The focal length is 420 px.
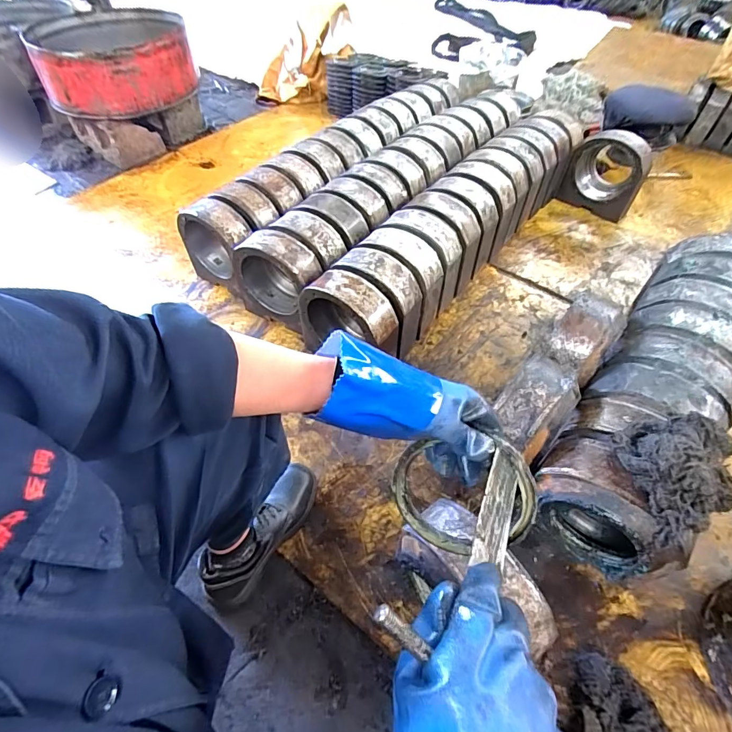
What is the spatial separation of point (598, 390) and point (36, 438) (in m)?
0.813

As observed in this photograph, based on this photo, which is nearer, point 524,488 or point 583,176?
point 524,488

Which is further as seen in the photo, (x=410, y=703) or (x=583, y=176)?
(x=583, y=176)

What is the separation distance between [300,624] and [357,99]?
6.705 feet

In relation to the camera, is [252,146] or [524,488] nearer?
[524,488]

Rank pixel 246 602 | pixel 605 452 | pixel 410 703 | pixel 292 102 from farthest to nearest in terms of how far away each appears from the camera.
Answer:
1. pixel 292 102
2. pixel 246 602
3. pixel 605 452
4. pixel 410 703

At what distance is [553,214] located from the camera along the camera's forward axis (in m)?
1.465

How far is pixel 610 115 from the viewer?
155.8 centimetres

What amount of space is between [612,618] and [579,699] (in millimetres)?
145

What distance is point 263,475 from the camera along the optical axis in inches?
19.48

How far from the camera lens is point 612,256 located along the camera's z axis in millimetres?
1314

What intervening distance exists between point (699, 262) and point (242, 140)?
5.439 feet

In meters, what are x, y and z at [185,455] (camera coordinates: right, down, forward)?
(-0.186, 0.092, 0.428)

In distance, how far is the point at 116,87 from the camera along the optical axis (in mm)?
1400

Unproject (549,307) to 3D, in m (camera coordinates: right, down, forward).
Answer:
(0.516, -0.164, 1.185)

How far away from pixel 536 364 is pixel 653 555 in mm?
329

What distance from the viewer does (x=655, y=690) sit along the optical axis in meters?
0.655

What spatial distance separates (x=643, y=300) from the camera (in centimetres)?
93.5

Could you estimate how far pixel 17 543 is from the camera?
22.9cm

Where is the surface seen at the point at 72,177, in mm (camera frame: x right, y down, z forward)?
(-1131, -727, 1606)

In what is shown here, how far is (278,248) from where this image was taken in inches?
38.32

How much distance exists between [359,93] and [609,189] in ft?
3.756

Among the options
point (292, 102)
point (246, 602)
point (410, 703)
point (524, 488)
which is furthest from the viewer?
point (292, 102)
